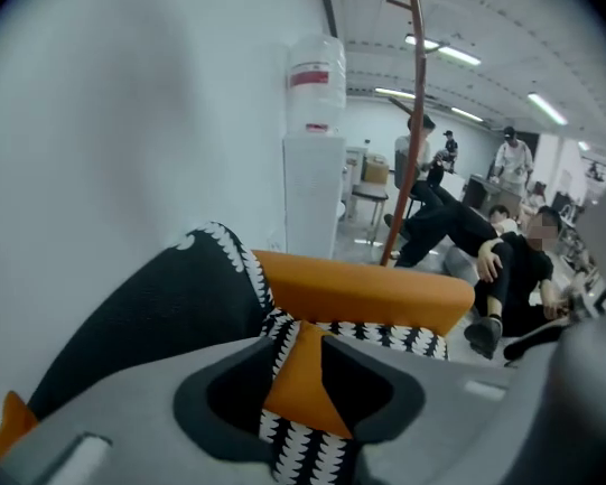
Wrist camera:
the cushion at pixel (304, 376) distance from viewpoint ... 22 centimeters
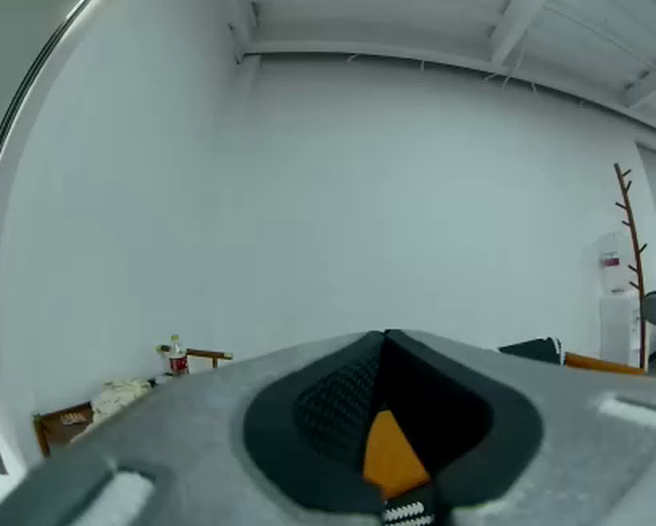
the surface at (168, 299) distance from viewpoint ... 112 centimeters
